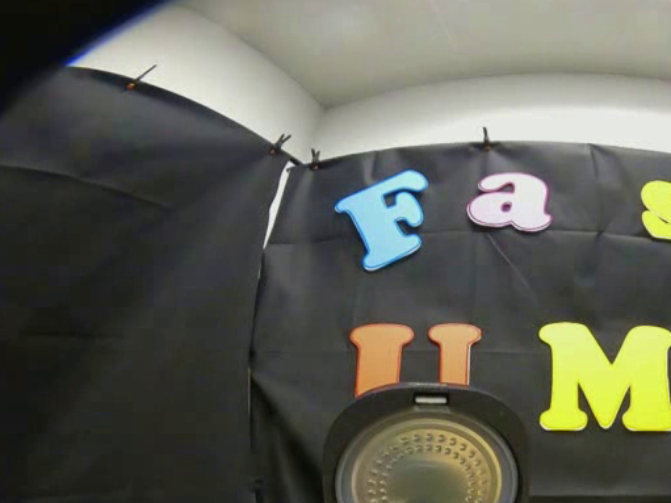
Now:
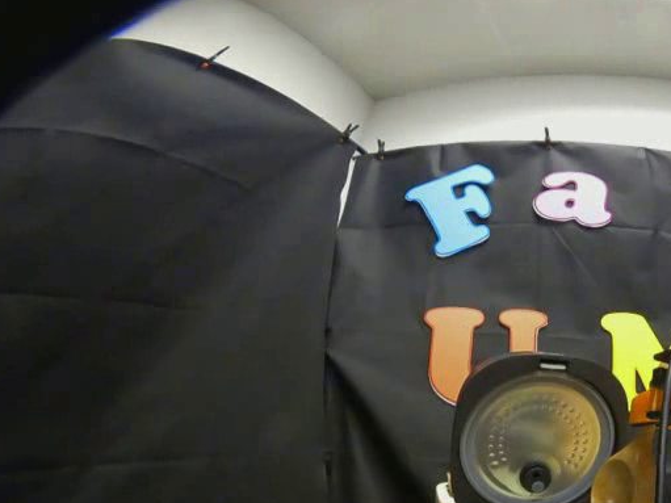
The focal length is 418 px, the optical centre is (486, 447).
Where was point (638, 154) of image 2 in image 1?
[583, 151]
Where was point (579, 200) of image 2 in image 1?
[517, 203]
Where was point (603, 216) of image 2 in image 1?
[542, 219]
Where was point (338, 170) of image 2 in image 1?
[268, 183]
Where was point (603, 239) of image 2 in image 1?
[542, 244]
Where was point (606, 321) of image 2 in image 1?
[544, 332]
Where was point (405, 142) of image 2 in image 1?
[340, 150]
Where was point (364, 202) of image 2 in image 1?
[294, 216]
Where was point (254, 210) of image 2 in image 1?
[178, 231]
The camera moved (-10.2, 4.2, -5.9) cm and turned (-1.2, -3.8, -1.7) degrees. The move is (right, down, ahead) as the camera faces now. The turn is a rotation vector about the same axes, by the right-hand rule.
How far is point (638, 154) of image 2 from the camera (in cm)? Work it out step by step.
Match in image 1: (583, 151)
Lens distortion: too large to triangulate
Depth by eye ≈ 96.9 cm
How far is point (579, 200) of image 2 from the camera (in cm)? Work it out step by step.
Match in image 1: (517, 203)
Lens distortion: too large to triangulate
Depth by eye ≈ 101.5 cm
